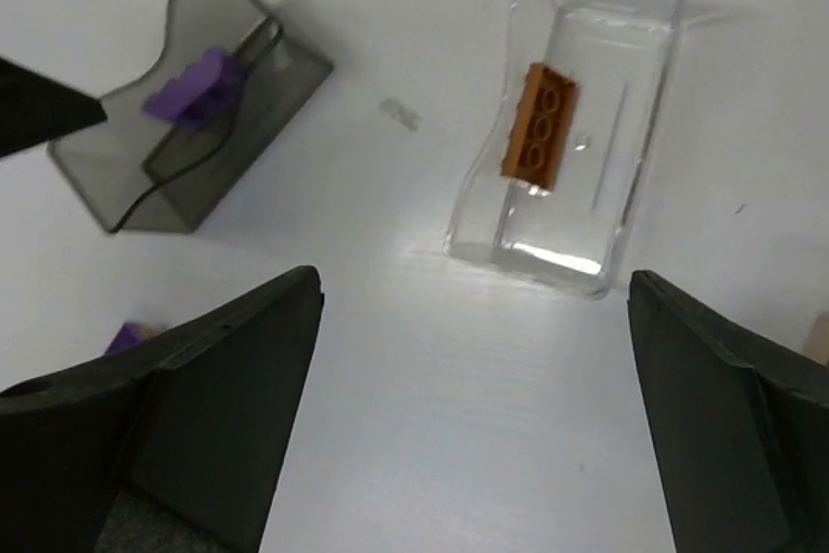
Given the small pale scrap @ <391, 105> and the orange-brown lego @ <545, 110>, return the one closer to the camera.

orange-brown lego

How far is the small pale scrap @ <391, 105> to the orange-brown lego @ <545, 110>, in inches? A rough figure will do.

4

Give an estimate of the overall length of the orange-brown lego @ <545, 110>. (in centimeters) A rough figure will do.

6

